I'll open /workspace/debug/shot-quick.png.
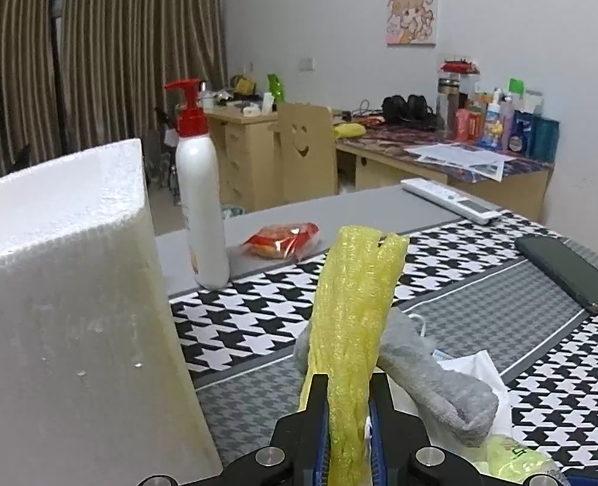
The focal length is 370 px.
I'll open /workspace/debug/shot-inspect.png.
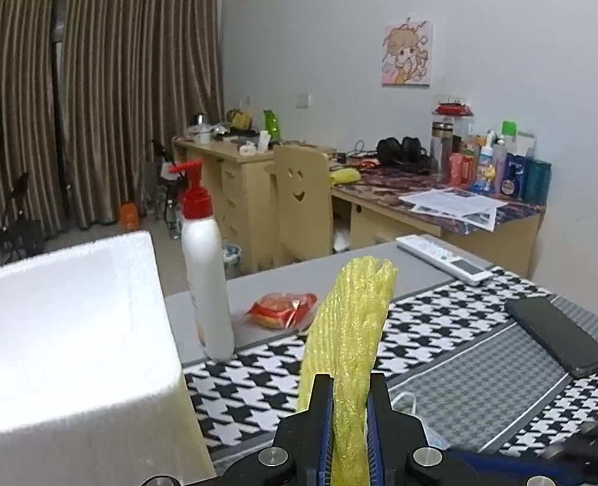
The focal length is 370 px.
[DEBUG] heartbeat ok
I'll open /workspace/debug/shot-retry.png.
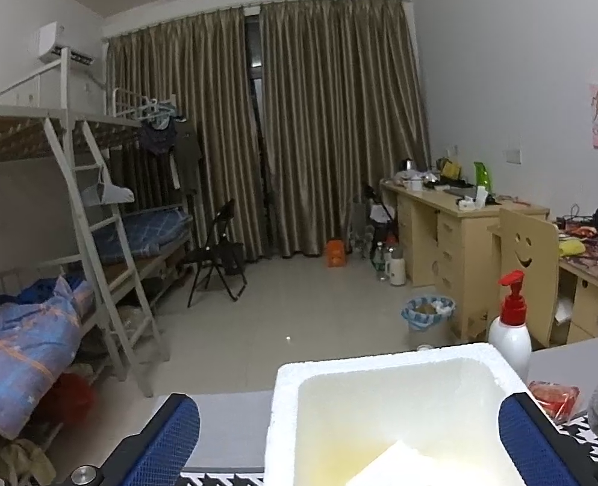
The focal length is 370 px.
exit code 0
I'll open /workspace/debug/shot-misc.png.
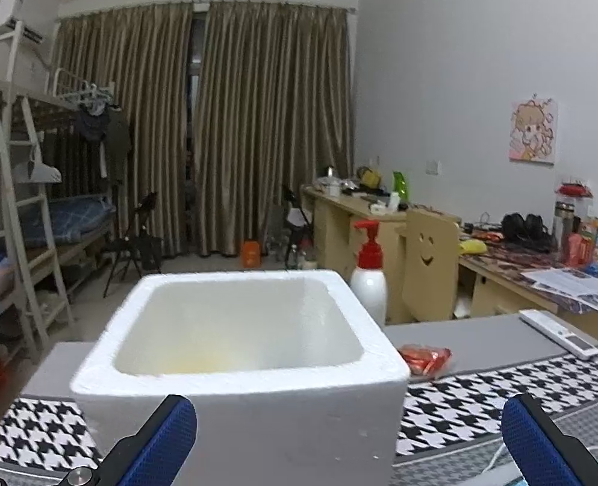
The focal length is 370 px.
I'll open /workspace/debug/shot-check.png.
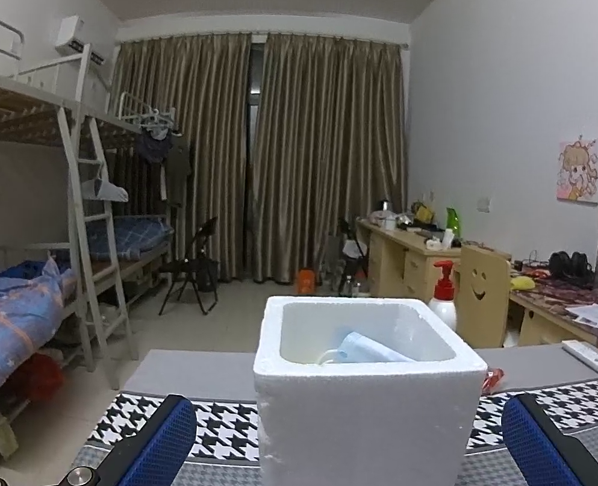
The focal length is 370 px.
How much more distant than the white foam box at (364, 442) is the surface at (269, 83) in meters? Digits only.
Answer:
3.475
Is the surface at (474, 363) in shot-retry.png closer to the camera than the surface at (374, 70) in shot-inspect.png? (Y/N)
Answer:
Y
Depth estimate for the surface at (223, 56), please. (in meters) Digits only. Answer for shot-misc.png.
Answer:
3.439
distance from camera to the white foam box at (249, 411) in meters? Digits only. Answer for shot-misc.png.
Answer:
0.155
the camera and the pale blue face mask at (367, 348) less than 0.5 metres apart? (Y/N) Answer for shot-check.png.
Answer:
Y
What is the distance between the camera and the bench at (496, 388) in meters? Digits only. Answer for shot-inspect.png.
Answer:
0.309
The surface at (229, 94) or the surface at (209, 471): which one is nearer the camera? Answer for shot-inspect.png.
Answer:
surface at (209, 471)
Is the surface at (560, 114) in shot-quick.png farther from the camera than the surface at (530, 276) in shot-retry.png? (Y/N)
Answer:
N
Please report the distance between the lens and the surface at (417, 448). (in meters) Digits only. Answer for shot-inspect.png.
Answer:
0.073
